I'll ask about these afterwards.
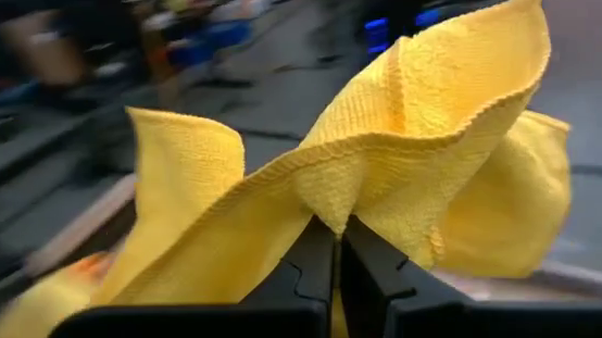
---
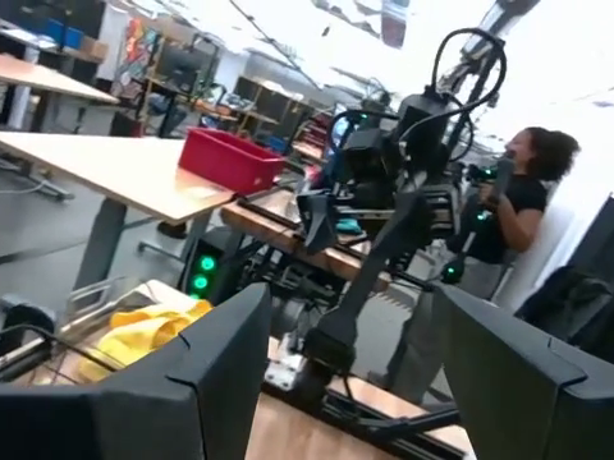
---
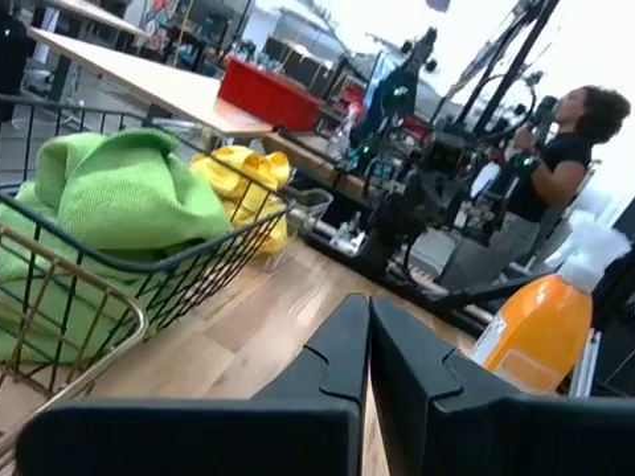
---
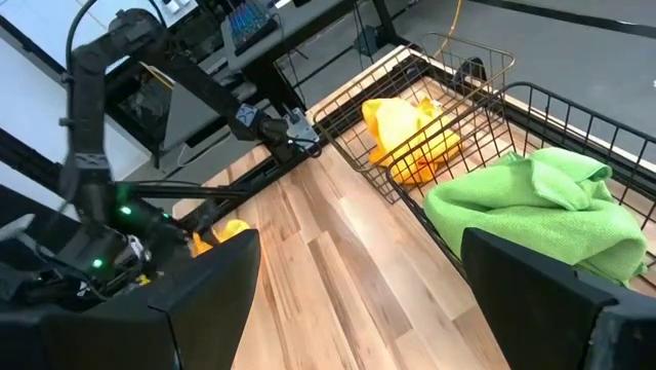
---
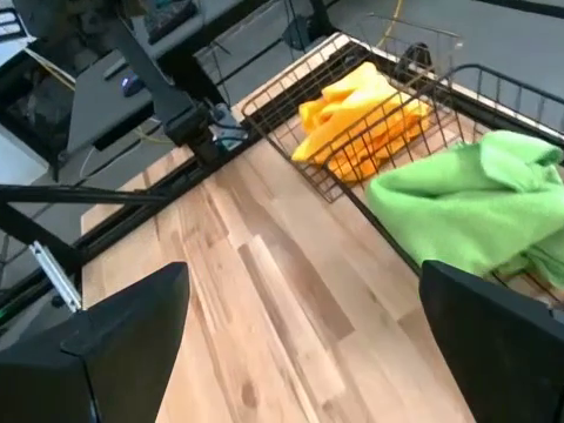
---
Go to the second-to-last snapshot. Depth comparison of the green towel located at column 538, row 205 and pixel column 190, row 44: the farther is pixel column 190, row 44.
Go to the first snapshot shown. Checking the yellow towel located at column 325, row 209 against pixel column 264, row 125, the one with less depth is the yellow towel located at column 325, row 209.
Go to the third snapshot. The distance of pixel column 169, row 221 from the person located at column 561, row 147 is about 205.3cm.
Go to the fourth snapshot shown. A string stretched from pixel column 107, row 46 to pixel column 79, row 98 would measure 8.6cm.
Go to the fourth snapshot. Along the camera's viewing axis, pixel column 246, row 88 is 109.4cm out.
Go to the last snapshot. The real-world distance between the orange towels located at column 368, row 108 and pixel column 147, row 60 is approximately 39.4cm.
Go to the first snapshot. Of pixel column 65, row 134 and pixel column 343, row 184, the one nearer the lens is pixel column 343, row 184.
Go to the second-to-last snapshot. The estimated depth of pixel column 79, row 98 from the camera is 46.4cm.
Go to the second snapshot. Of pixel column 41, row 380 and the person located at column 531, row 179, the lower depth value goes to pixel column 41, row 380.
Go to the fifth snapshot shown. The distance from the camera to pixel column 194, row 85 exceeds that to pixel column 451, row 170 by 75.1cm.
